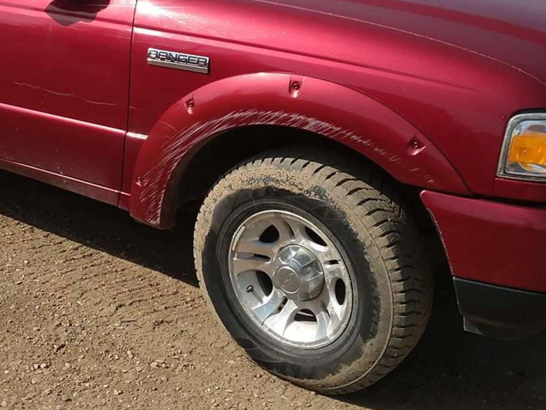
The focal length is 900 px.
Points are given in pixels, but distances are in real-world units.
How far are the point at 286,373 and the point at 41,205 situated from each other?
1933 mm

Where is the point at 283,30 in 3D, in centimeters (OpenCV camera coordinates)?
(4, -59, 305)

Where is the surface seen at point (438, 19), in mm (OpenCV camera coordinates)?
(549, -621, 3062)

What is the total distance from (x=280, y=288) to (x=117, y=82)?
0.99 metres

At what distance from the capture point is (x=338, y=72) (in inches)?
116

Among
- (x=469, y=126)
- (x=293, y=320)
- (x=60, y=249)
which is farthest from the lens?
(x=60, y=249)

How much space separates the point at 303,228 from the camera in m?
3.15

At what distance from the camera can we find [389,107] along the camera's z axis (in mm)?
2867

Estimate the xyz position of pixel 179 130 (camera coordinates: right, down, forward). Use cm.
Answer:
(-34, -27, 327)

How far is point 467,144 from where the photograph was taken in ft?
9.17

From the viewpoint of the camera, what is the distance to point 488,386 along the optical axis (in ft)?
11.3

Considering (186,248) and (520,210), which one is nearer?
(520,210)

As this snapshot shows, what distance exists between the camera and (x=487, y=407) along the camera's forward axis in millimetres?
3319

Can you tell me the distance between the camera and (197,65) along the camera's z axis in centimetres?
320

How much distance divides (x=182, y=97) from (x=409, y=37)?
846 millimetres

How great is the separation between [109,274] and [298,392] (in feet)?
3.59

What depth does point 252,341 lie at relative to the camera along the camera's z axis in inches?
131

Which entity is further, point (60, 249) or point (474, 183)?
point (60, 249)

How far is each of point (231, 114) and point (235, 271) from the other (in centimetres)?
58

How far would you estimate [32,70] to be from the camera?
358 cm

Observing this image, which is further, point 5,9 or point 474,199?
point 5,9

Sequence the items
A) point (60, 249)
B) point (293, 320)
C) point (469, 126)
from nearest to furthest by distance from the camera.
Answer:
point (469, 126), point (293, 320), point (60, 249)

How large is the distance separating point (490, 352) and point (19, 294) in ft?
6.17
